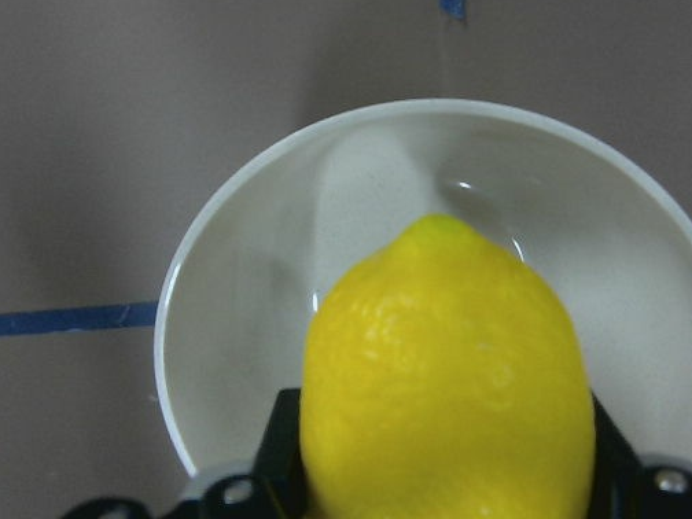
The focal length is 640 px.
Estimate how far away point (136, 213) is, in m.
0.239
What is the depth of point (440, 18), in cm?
21.1
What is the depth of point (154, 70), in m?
0.224
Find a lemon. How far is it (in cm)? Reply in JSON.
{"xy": [448, 405], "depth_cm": 10.9}
